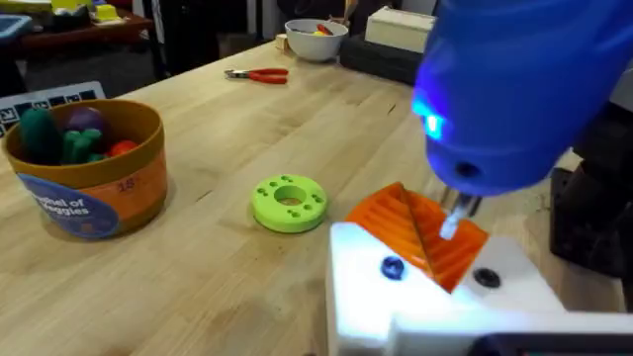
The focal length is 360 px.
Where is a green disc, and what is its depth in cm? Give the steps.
Location: (289, 199)
Endpoints: (251, 203), (326, 203)
Apparent size = 326 - 251 = 75 px
Actual size: about 8.5 cm
Distance from the camera = focal length * actual size / apparent size = 360 * 8.5 / 75 = 40.8 cm
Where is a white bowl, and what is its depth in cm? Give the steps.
Location: (315, 47)
Endpoints: (288, 40), (341, 40)
Apparent size = 341 - 288 = 53 px
Actual size: about 12.4 cm
Distance from the camera = focal length * actual size / apparent size = 360 * 12.4 / 53 = 84.2 cm
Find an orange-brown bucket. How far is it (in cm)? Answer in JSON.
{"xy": [100, 197], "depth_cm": 33.5}
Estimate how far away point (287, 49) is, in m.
0.933
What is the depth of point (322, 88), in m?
0.745
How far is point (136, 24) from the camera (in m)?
1.433
